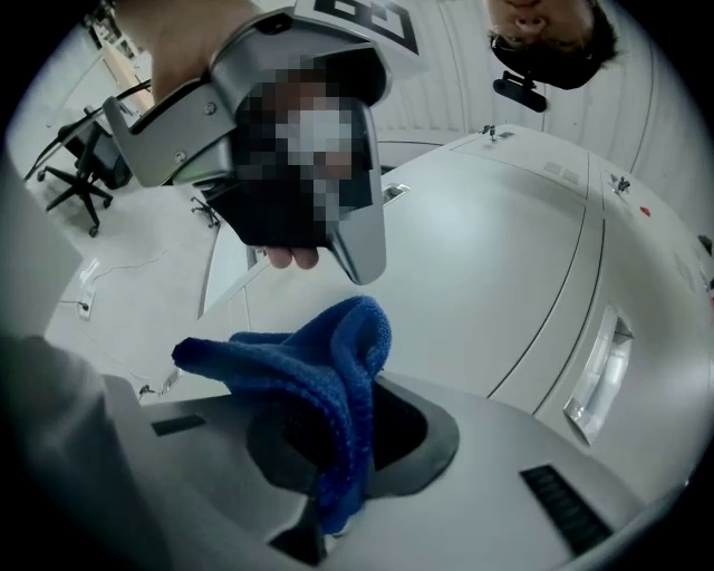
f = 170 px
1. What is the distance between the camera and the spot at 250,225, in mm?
approx. 91 mm
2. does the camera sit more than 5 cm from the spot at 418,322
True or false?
true
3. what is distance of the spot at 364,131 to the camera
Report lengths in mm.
approx. 56 mm
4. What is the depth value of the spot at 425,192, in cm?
approx. 20.1 cm
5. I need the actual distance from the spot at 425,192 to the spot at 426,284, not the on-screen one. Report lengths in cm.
approx. 14.6 cm
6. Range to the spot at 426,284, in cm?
approx. 13.3 cm
